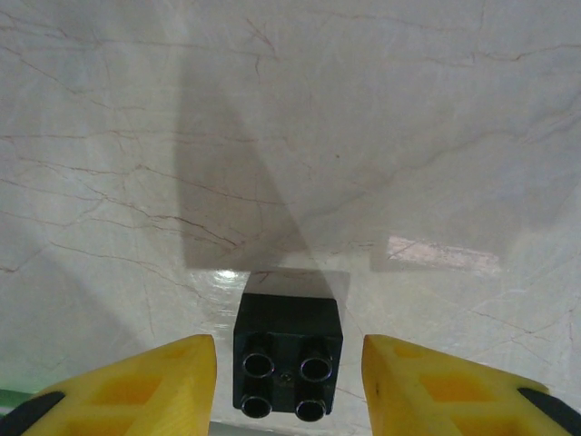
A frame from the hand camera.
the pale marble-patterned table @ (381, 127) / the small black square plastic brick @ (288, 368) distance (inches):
2.9
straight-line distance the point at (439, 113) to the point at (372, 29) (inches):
1.1
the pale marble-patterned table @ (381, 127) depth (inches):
3.8
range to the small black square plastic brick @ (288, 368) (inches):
4.0
